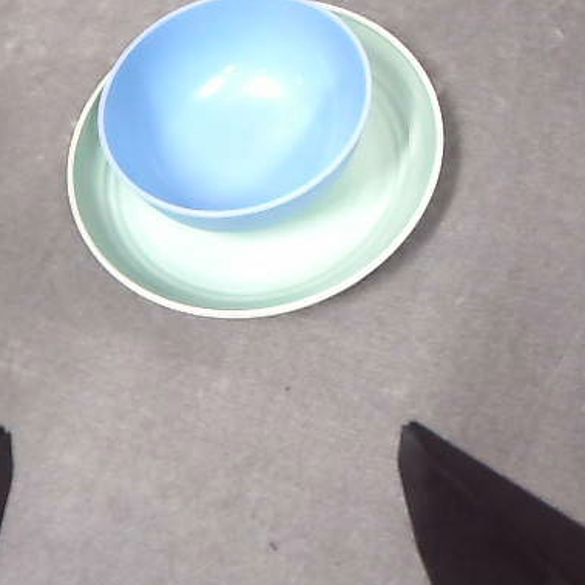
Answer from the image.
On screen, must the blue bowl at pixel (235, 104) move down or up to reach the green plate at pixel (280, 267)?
Down
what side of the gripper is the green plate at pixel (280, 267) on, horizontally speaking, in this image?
Right
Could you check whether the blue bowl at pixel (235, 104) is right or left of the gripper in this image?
Right
